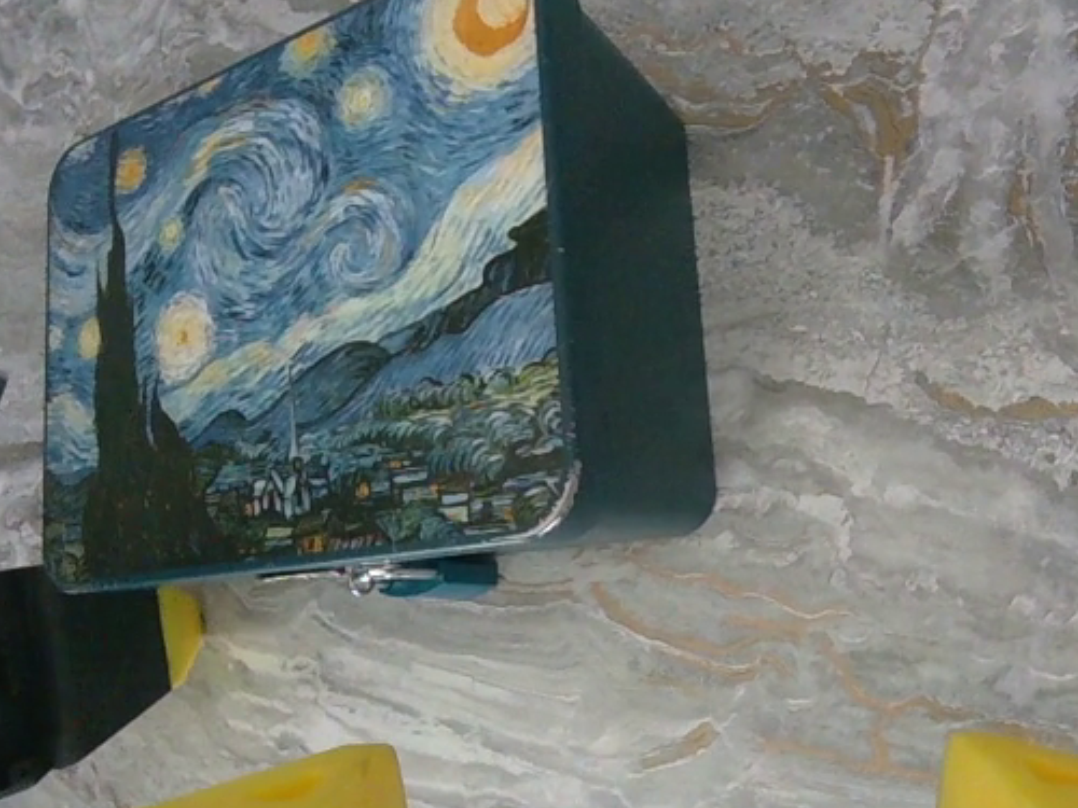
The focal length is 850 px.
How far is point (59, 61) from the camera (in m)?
0.386
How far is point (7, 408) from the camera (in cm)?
37.9
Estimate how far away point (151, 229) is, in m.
0.220
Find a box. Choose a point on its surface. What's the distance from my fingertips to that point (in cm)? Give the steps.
Where the fingertips would meet: at (672, 780), depth ≈ 9.4 cm
Box: at (318, 291), depth ≈ 19.0 cm
Ahead = object depth − fingertip depth = 19.0 − 9.4 = 9.6 cm
Right of the fingertips ≈ -7.9 cm
Down from the fingertips ≈ -7.4 cm
Total distance = √(ahead² + right² + down²) = √(9.6² + (-7.9)² + (-7.4)²) = 14.5 cm
